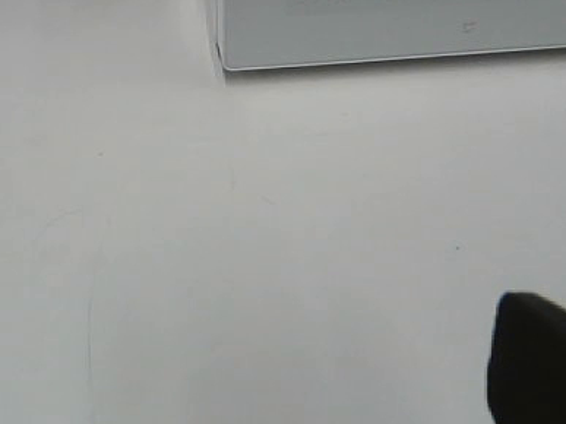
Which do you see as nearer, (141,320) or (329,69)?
(141,320)

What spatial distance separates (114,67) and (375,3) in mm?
199

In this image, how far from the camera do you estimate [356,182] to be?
1.585ft

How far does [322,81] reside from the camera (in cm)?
54.7

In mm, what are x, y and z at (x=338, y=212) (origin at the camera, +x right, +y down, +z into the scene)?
(35, 0, 466)

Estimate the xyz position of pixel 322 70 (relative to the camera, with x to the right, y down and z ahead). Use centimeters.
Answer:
(3.0, -10.8, 55.4)

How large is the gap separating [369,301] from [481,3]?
0.234 m

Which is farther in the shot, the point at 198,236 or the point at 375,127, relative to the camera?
the point at 375,127

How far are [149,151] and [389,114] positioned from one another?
6.82 inches

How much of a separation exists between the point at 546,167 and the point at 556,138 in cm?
3.1

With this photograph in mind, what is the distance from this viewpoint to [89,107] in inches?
20.30

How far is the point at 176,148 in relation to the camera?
49.4 centimetres

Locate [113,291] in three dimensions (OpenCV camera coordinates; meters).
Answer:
(-0.099, 0.047, 0.417)

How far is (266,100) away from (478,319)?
8.49 inches

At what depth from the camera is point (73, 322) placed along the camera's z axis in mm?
402

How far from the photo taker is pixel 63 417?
36.7 centimetres

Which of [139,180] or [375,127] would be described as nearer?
[139,180]

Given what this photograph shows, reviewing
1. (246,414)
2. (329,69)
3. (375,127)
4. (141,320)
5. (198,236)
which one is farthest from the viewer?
(329,69)

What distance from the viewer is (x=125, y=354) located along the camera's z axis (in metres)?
0.391

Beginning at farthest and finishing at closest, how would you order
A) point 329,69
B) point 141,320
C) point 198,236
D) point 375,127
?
point 329,69, point 375,127, point 198,236, point 141,320

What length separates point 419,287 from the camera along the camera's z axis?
0.433 m

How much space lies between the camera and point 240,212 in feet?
1.510

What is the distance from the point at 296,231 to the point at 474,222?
4.37 inches
